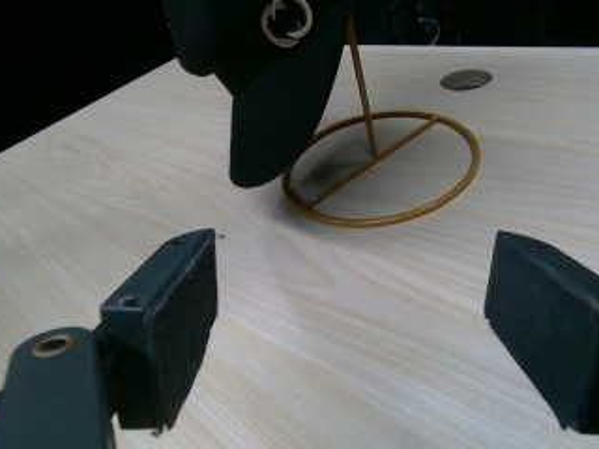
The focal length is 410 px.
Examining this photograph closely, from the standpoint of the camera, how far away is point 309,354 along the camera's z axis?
21.8cm

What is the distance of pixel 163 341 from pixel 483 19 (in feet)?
5.03

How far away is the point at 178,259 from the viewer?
0.08 m

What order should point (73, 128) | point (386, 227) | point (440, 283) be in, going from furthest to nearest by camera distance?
point (73, 128) → point (386, 227) → point (440, 283)

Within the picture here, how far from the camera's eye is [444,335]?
204 mm

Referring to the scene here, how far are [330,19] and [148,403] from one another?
18.5 cm

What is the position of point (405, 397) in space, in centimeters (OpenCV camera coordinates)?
(4.9, 8.0, 18.7)

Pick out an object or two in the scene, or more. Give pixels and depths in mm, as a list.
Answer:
- stand (380, 169): 325 mm

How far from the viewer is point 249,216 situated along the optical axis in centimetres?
32.5

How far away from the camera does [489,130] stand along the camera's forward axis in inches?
12.90

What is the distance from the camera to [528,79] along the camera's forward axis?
1.221 ft

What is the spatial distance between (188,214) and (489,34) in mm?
1336

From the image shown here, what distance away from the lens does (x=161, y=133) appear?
1.638ft

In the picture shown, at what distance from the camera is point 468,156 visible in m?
0.31

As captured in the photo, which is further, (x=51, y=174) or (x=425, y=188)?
(x=51, y=174)

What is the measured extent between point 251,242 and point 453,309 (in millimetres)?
149

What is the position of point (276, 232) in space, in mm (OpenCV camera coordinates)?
(-17, 6, 301)

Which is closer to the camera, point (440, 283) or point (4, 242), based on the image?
point (440, 283)
